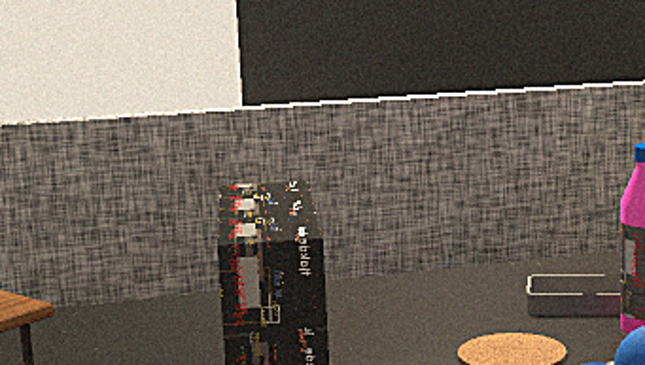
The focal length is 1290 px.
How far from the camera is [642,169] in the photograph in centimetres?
111.4

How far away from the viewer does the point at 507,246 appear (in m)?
1.41

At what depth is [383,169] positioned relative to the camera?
4.501 feet

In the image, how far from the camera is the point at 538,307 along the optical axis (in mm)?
1204
